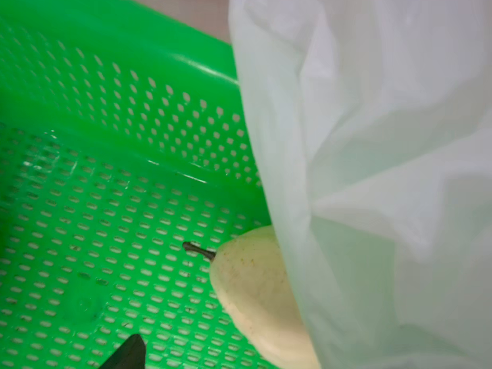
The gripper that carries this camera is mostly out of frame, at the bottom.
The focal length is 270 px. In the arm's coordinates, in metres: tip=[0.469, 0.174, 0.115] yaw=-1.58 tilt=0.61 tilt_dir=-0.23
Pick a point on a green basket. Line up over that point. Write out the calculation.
Green basket: at (100, 155)
Where the gripper would land: (242, 319)
Offset right in the image ≈ -0.090 m
Offset up in the image ≈ 0.085 m
Image right, in the arm's axes = (cos(yaw), sin(yaw)) = (cos(-1.58), sin(-1.58)) = (-0.009, -1.000)
Image up, in the arm's axes = (-sin(yaw), cos(yaw)) = (1.000, -0.009)
Move = offset right × image right + offset up × image up = -0.090 × (-0.009, -1.000) + 0.085 × (1.000, -0.009) = (0.086, 0.089) m
New position = tip + move = (0.469, 0.174) + (0.086, 0.089) = (0.555, 0.263) m
Distance to move = √(0.086² + 0.089²) = 0.124 m
Lined up to begin with (within 0.02 m)? 0.124 ≥ 0.02, so no
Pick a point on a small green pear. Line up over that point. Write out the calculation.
Small green pear: at (248, 269)
Where the gripper would land: (242, 319)
Offset right in the image ≈ 0.003 m
Offset up in the image ≈ 0.022 m
Image right, in the arm's axes = (cos(yaw), sin(yaw)) = (cos(-1.58), sin(-1.58)) = (-0.009, -1.000)
Image up, in the arm's axes = (-sin(yaw), cos(yaw)) = (1.000, -0.009)
Move = offset right × image right + offset up × image up = 0.003 × (-0.009, -1.000) + 0.022 × (1.000, -0.009) = (0.022, -0.003) m
New position = tip + move = (0.469, 0.174) + (0.022, -0.003) = (0.491, 0.171) m
Distance to move = √(0.022² + (-0.003)²) = 0.022 m
Lined up to begin with (within 0.02 m)? 0.022 ≥ 0.02, so no
